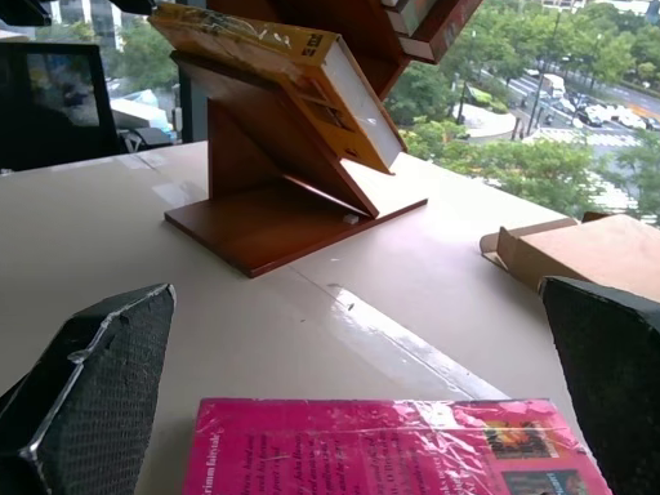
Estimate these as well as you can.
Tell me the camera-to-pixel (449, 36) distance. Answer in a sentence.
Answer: In this image, the depth of pixel (449, 36) is roughly 0.48 metres.
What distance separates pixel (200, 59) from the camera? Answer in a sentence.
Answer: Pixel (200, 59) is at a depth of 0.47 metres.
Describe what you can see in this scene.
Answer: A pale tabletop holds a reddish-brown wooden stand with books resting on its slanted shelves, and a pink book lies between two black gripper fingers in the foreground. A cardboard box sits on the right, and there is a dark screen on the left. Through the window behind, there are green trees and a street with vehicles.
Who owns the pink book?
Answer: The photo can't tell that.
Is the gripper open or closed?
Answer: The gripper is open, with its two fingers spread wide apart.
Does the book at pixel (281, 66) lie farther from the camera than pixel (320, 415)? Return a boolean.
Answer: True
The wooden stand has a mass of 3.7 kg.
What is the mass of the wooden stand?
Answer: 3.7 kg
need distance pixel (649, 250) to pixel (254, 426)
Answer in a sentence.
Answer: The Euclidean distance from pixel (649, 250) to pixel (254, 426) measures 0.42 metres.
